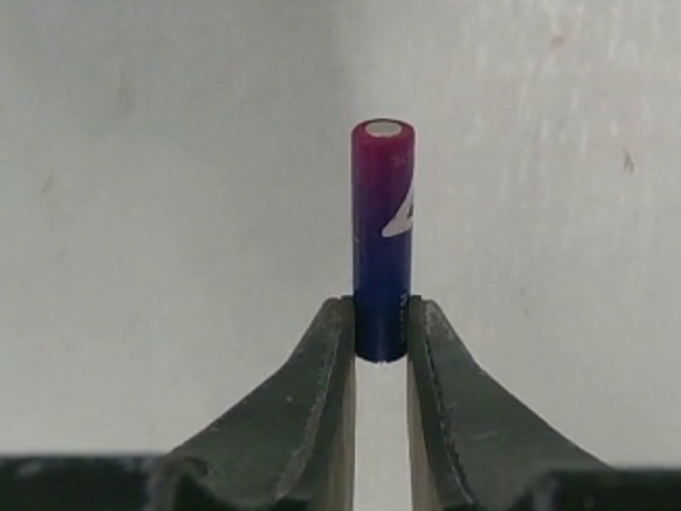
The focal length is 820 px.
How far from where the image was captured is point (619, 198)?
0.607 ft

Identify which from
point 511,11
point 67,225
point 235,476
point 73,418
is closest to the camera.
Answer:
point 235,476

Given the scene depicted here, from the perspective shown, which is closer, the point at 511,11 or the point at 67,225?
the point at 511,11

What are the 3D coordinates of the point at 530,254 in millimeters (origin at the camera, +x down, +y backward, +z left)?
(0, -193, -46)

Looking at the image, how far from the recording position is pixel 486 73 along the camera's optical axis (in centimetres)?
17.3

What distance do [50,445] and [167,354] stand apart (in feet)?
0.15

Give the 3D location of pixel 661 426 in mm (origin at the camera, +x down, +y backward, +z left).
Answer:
(46, -215, -86)

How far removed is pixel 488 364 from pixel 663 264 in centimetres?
5.0

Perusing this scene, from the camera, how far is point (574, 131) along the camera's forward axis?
0.585 feet

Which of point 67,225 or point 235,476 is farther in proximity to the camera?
point 67,225

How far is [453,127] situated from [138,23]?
7.1 centimetres

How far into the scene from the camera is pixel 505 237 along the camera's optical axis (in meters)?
0.19

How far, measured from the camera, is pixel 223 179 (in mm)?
187

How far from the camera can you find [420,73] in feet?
0.57

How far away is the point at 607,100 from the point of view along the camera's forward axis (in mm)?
175

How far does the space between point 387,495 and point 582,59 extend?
0.425 feet

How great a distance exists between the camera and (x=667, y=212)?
0.19 m

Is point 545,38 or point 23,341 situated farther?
point 23,341

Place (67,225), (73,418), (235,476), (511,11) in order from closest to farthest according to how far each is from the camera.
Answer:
(235,476) → (511,11) → (67,225) → (73,418)

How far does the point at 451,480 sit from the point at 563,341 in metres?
0.14

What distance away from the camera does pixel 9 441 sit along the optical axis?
8.81 inches

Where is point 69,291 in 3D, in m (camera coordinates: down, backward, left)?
(0.009, -0.202, 0.066)
